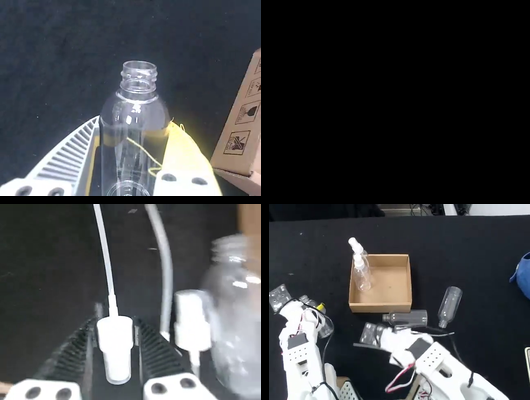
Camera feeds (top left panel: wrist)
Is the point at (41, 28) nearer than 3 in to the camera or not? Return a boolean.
False
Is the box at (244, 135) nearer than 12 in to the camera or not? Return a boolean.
True
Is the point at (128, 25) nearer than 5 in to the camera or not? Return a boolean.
False
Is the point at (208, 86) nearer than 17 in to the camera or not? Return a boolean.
True
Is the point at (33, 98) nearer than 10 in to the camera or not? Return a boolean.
True
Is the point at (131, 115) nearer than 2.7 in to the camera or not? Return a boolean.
False
